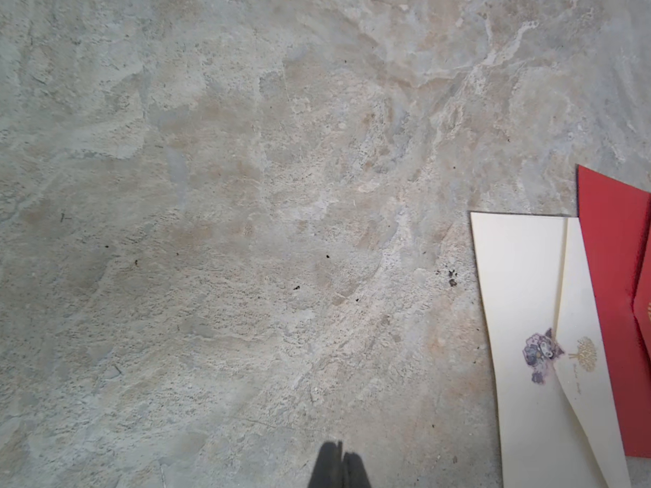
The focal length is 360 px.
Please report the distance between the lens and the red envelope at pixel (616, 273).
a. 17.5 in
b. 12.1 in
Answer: b
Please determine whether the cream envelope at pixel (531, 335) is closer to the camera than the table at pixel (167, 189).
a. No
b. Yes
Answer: a
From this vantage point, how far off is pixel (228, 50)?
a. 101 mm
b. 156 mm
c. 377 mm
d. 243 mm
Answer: d
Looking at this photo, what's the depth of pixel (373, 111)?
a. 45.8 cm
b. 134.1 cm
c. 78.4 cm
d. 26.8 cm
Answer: d
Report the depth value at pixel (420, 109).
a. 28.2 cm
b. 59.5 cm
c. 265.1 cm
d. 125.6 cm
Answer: a
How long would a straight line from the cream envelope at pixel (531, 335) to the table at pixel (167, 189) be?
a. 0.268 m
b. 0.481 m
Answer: a
